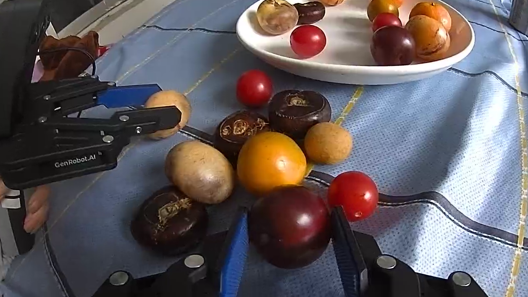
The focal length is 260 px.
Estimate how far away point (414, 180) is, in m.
0.14
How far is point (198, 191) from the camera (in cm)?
13.3
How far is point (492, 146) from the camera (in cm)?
14.6
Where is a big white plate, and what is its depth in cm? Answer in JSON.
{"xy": [337, 55], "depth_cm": 23.1}
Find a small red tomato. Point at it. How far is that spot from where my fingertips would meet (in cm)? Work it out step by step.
Where the fingertips would meet: at (293, 219), depth ≈ 12.9 cm
Small red tomato: at (353, 192), depth ≈ 12.6 cm
Ahead = object depth - fingertip depth = 12.6 - 12.9 = -0.3 cm
Right of the fingertips ≈ 3.0 cm
Down from the fingertips ≈ -1.4 cm
Total distance = sqrt(ahead^2 + right^2 + down^2) = sqrt((-0.3)^2 + 3.0^2 + (-1.4)^2) = 3.3 cm
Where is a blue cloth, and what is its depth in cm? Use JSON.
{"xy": [496, 163], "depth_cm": 13.9}
